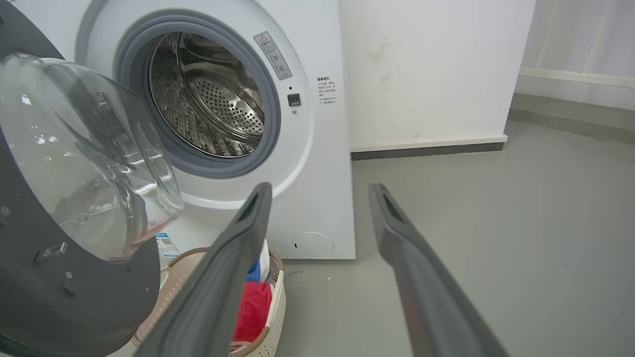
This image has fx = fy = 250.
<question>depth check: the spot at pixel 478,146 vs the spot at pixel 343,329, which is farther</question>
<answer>the spot at pixel 478,146</answer>
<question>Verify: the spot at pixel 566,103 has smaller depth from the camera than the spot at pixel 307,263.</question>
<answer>no</answer>
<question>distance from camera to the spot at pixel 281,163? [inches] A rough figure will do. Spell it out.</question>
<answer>twenty-two inches</answer>
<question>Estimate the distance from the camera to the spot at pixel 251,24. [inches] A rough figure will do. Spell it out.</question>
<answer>sixteen inches</answer>
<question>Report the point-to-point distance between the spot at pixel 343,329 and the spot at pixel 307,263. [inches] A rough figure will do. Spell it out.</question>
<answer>eight inches</answer>
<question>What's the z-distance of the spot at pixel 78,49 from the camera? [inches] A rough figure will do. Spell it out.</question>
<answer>seventeen inches</answer>
